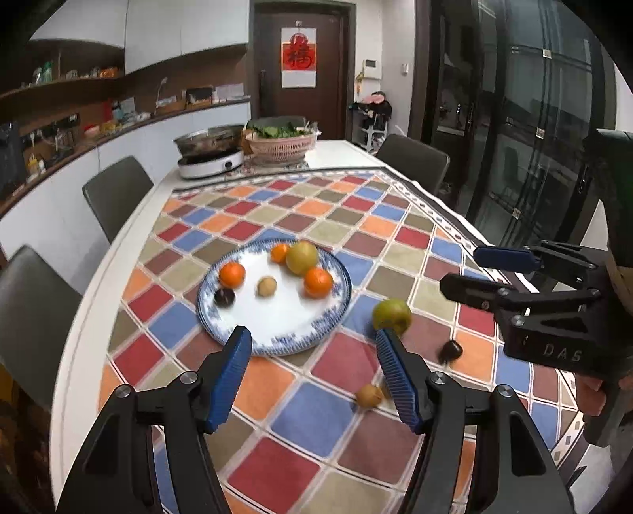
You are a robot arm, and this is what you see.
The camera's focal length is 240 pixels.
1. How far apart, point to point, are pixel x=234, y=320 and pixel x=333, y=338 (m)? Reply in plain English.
I'd say 0.128 m.
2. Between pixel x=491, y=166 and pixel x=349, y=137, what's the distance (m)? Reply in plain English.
It's about 1.461 m.
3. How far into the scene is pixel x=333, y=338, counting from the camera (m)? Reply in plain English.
Maybe 0.288 m.
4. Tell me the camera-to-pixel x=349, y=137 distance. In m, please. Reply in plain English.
Around 2.149 m.
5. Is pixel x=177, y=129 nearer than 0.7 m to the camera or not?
No.
